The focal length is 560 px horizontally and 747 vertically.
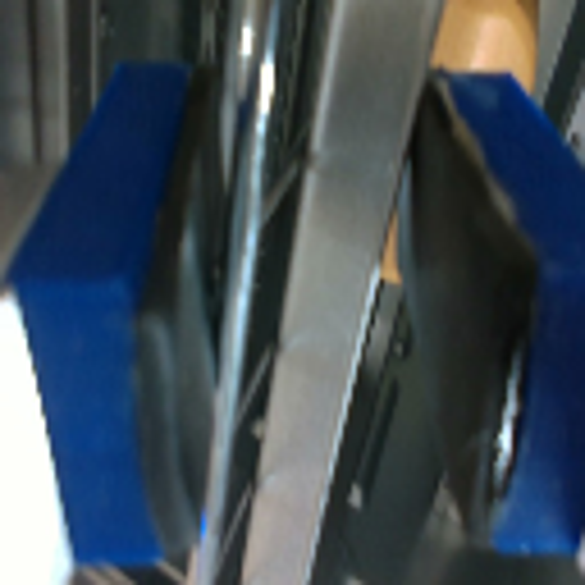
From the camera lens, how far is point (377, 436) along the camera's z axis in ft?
0.896

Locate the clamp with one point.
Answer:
(331, 308)

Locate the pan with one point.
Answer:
(349,207)

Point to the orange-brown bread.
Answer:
(486, 34)

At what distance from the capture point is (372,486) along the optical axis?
264 mm

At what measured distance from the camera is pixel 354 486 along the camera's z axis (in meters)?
0.264

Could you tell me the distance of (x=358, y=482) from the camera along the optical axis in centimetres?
26.4
